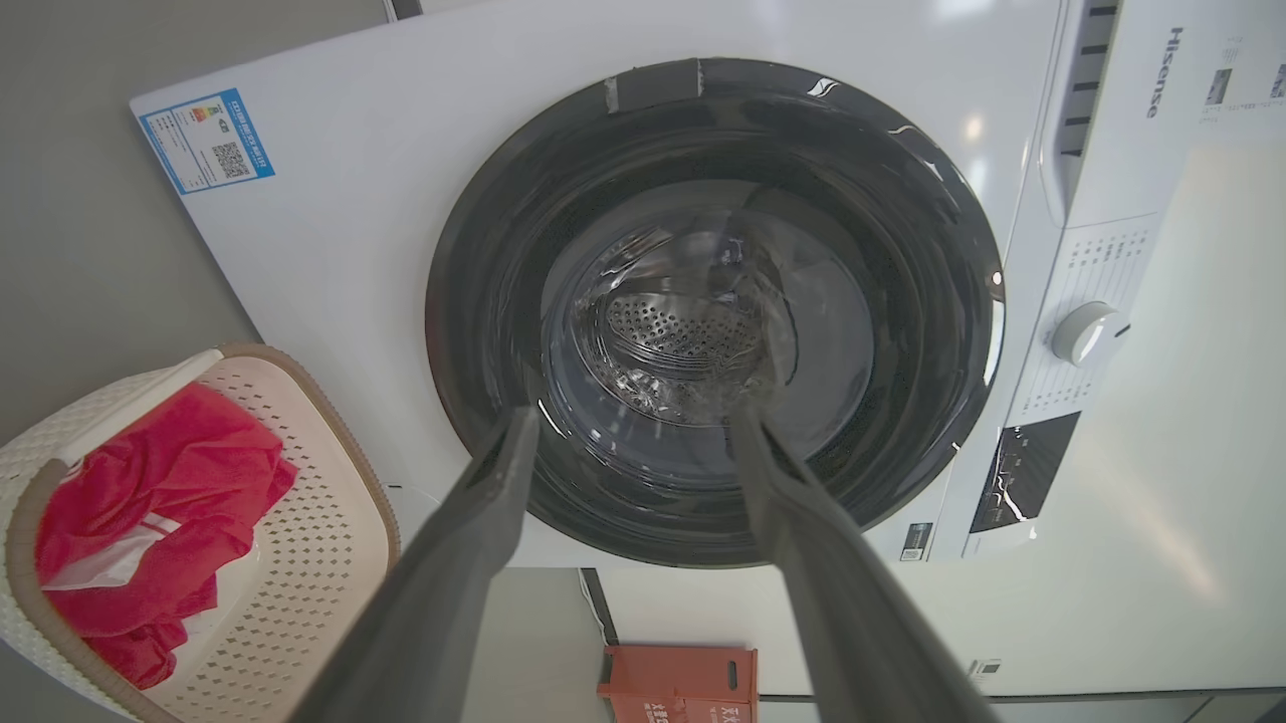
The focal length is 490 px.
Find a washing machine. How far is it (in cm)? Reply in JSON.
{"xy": [623, 214], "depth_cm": 38.5}
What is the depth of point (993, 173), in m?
0.353
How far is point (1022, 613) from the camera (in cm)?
71.0
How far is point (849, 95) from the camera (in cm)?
31.5
